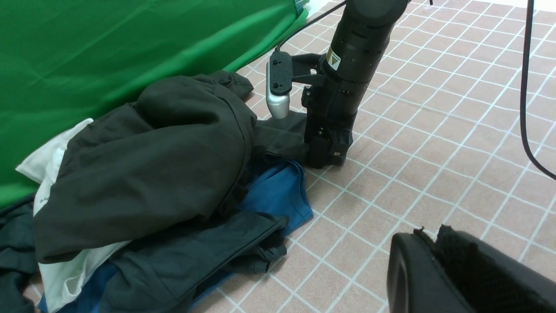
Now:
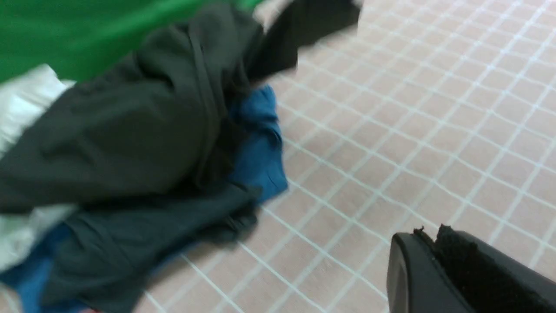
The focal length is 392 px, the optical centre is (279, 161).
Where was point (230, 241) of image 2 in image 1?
[262, 273]
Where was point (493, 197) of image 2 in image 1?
[516, 217]
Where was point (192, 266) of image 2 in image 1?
[227, 299]
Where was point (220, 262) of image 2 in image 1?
[253, 294]
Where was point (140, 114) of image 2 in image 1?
[175, 159]
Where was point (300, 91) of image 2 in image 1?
hidden
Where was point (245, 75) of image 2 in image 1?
moved
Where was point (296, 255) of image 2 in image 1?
[324, 283]
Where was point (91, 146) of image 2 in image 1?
[132, 191]
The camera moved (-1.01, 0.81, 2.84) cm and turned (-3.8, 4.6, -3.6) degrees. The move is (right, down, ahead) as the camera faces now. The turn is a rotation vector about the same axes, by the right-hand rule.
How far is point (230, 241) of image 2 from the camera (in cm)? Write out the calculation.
Same point in image 1: (262, 273)
Lens distortion: small
With the camera's turn undone = (262, 273) rotated by (3.8, -4.6, 3.6) degrees = (225, 244)
Shift in x = 225 - 230 = -5 px, too small to triangulate
Depth ≈ 40.5 cm
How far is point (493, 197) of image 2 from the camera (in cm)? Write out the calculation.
Same point in image 1: (516, 217)
Lens distortion: small
With the camera's turn undone = (516, 217) rotated by (3.8, -4.6, 3.6) degrees = (470, 202)
Shift in x = 470 - 493 = -23 px
Pixels from centre = 470 - 279 = 191 px
Depth = (focal length × move right - pixels from centre × move ahead) / shift = (392 × (-1.01) - 191 × 2.84) / (-23) = (-395.92 - 542.44) / (-23) = -938.36 / (-23) = 40.8 cm
